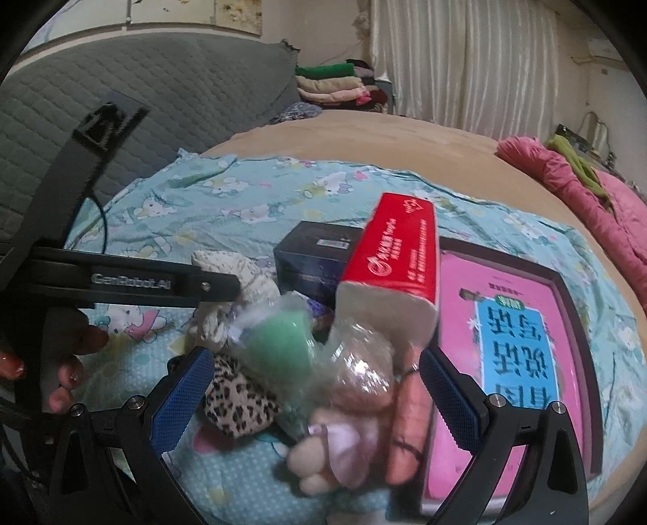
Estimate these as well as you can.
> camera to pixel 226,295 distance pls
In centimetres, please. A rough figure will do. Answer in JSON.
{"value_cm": 15}
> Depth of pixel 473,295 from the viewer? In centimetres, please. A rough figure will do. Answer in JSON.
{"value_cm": 25}
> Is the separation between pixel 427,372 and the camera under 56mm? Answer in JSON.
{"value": false}
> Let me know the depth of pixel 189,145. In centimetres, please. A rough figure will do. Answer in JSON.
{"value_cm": 70}
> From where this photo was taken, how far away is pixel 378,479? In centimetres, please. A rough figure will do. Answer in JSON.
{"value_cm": 13}
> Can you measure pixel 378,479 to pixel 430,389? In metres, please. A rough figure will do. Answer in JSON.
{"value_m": 0.10}
